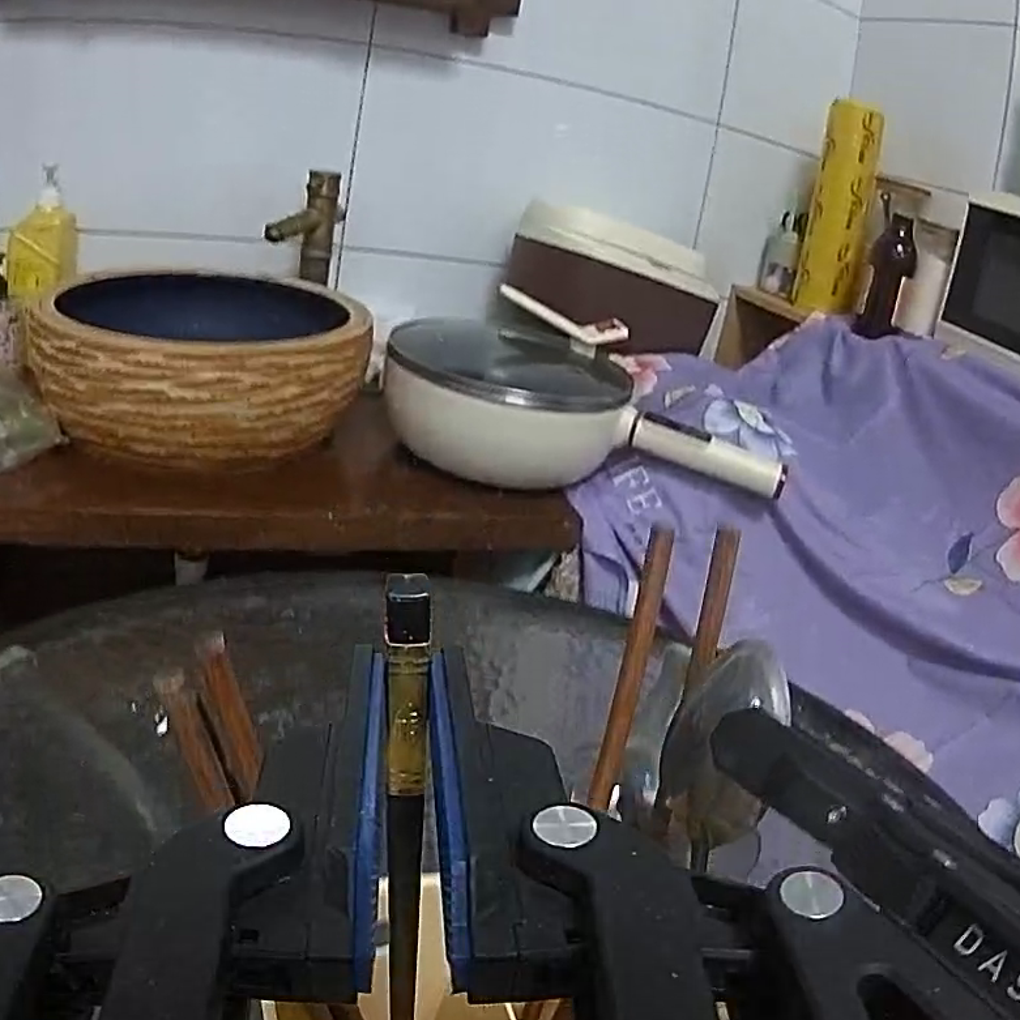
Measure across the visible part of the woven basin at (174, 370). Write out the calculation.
Real size ≈ 34.7 cm
Edge pixels: (29, 368), (365, 368)
Size in pixels = 365 - 29 = 336 px
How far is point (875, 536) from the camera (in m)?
0.797
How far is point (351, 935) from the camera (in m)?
0.070
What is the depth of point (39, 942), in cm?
6.1
